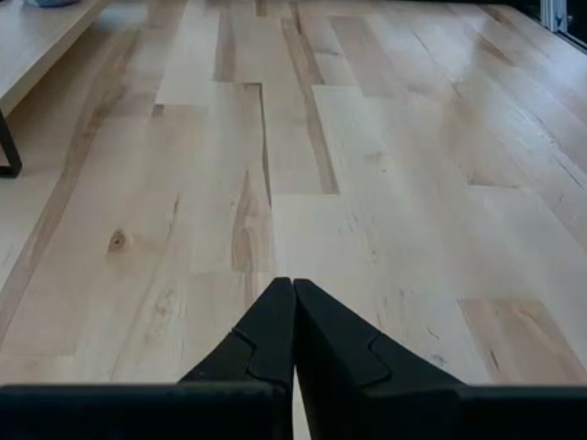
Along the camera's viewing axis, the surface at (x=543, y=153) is 33 centimeters out.
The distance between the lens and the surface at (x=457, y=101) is 39 centimeters.
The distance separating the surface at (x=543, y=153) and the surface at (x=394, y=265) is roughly 18 centimeters.
